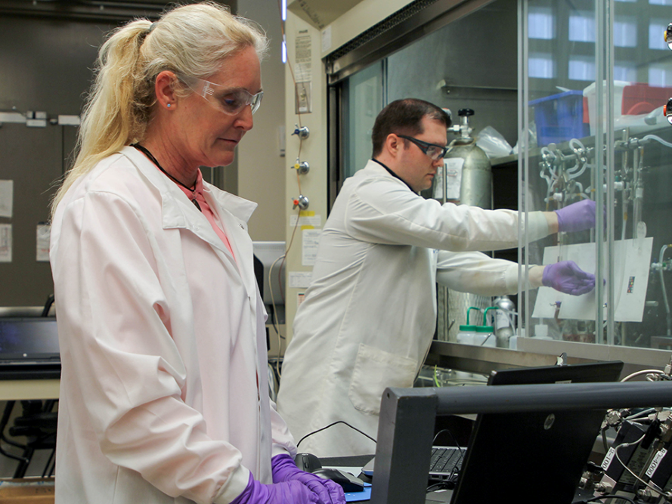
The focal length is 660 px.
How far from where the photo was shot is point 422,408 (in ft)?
1.87

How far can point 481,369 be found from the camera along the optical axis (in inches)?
81.0

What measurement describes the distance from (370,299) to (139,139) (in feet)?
3.61

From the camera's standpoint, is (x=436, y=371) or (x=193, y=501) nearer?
(x=193, y=501)

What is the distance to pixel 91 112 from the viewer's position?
110 centimetres

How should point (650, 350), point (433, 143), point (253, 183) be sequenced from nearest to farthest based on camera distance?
point (650, 350) < point (433, 143) < point (253, 183)

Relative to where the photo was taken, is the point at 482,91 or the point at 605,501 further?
the point at 482,91

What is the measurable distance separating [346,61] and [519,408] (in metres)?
2.32

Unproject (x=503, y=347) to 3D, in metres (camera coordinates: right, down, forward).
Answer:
(0.56, 0.32, 2.20)

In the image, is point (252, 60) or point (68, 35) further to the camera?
point (68, 35)

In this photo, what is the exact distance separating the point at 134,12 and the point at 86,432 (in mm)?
4127

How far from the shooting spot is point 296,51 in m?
2.90

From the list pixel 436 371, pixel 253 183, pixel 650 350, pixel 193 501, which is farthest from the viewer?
pixel 253 183

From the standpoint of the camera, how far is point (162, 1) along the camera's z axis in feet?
14.3

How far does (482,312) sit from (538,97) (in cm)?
96

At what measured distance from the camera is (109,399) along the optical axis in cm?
83

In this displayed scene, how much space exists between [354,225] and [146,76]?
1107 mm

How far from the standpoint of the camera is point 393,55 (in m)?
2.57

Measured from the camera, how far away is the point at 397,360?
79.1 inches

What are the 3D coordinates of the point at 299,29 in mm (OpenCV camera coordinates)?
(-156, -960, 2857)

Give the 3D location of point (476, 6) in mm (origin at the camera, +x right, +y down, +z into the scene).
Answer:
(418, -731, 1975)

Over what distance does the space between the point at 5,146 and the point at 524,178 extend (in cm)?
374

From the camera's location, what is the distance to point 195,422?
85 centimetres
